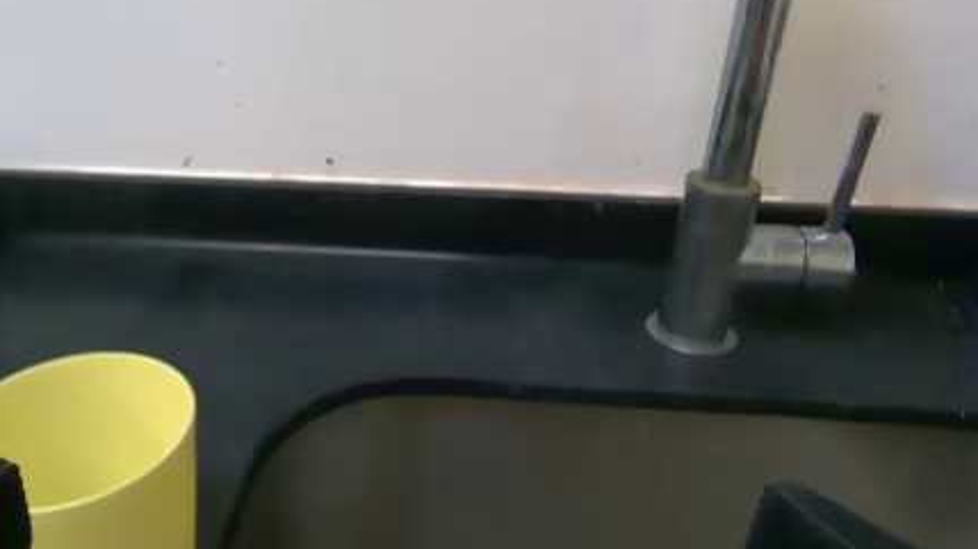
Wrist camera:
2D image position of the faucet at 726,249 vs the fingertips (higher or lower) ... higher
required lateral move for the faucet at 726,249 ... right
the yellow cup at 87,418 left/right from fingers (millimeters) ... left: 112
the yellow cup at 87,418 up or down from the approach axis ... down
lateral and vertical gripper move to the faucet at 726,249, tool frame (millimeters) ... right: 167, down: 108
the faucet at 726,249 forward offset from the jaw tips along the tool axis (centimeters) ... 27.3
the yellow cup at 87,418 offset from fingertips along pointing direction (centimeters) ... 13.1
